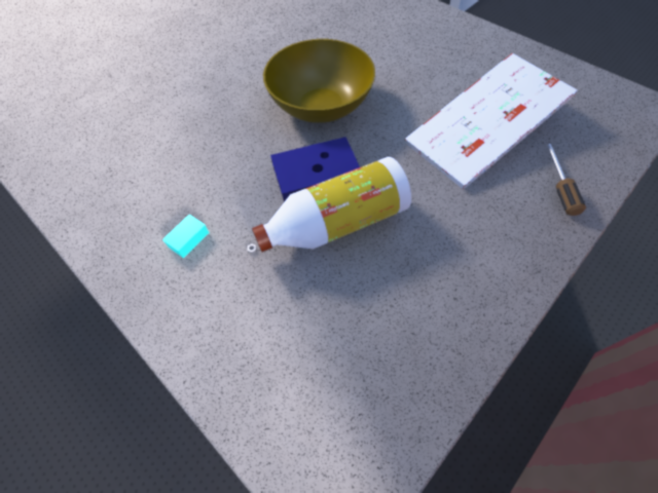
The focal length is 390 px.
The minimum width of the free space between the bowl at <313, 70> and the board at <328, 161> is 2.9 centimeters.
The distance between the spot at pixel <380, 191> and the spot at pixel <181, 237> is 24.1 centimeters.
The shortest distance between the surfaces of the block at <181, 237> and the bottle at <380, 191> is 6.8 centimeters.
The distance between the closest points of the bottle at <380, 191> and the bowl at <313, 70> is 9.9 centimeters.
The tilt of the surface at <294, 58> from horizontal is 66°.
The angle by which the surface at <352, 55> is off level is 70°.
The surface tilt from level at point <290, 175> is 0°.
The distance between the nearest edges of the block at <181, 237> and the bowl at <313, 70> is 19.3 centimeters.
